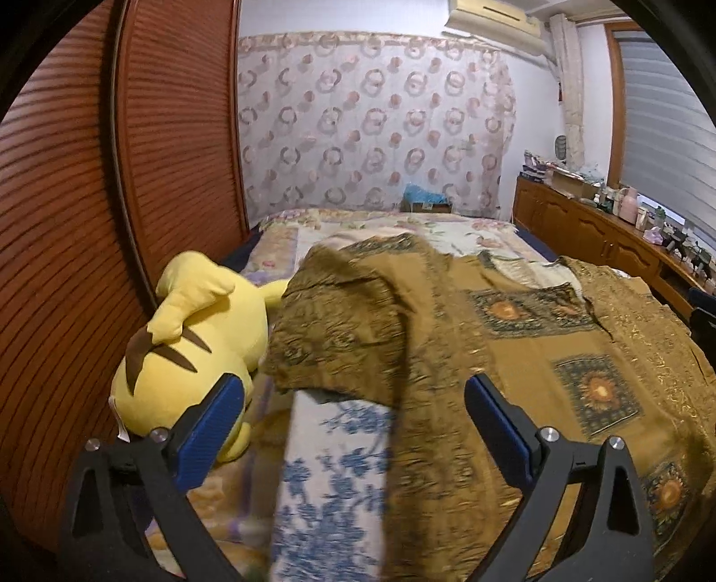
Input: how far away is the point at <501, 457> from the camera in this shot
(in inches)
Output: About 2.8 inches from the camera.
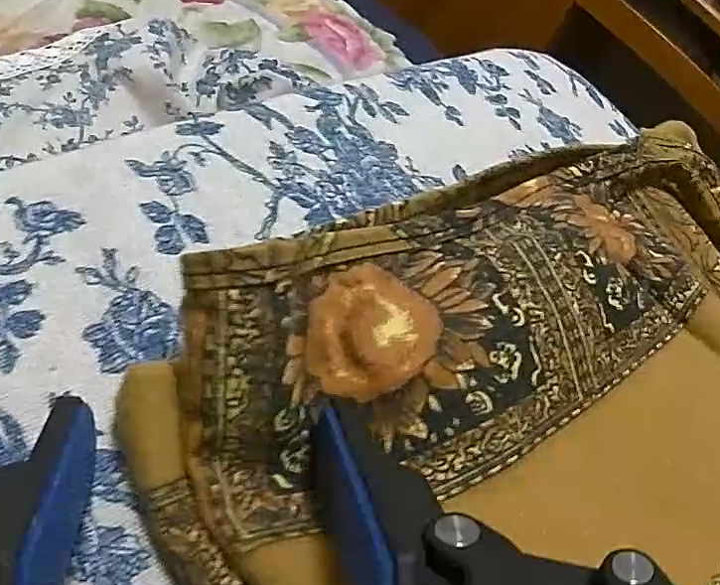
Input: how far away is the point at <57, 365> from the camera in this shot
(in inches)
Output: About 5.0 inches from the camera.
